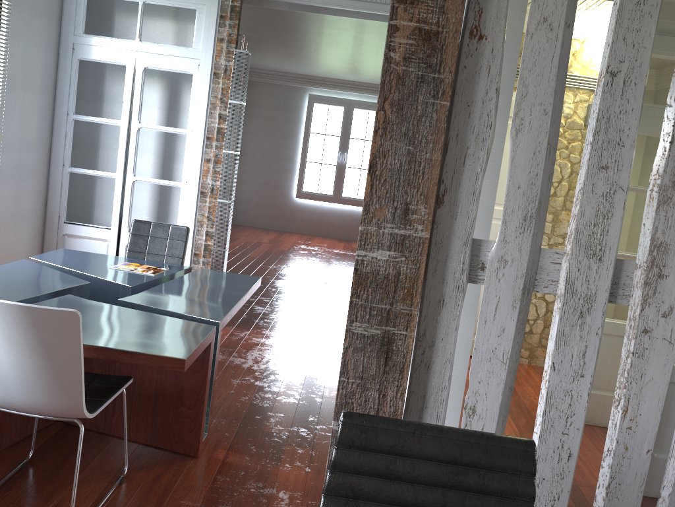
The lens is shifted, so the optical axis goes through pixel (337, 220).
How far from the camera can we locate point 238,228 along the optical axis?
36.1 feet

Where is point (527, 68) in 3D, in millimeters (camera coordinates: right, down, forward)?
(476, -379, 1459)

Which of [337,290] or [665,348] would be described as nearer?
[665,348]

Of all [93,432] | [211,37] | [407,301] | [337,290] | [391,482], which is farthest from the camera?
[337,290]

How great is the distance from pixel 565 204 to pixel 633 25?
3.72 meters

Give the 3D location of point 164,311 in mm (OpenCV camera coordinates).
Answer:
(-899, 469, 3032)

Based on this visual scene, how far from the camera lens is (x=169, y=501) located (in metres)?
2.52

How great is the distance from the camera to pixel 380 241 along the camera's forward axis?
148cm

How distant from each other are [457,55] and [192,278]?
2.78 m

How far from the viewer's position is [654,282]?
1.49 metres

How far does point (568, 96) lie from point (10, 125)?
4.34 meters

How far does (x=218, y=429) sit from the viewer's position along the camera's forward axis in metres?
3.20

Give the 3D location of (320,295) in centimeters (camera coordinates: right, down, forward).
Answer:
(-19, 84, 659)

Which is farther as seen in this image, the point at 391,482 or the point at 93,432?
the point at 93,432

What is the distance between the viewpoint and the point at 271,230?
36.9 ft

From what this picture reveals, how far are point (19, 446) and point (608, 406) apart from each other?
3.54 m

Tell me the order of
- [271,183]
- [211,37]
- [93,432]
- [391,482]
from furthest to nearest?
1. [271,183]
2. [211,37]
3. [93,432]
4. [391,482]

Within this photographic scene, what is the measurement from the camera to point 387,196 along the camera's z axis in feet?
4.81

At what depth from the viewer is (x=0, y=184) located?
420cm

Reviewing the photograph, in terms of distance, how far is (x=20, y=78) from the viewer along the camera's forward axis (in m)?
4.26

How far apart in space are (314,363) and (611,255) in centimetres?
321

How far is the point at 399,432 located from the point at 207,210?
3767 millimetres

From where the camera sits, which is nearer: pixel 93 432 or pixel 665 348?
pixel 665 348
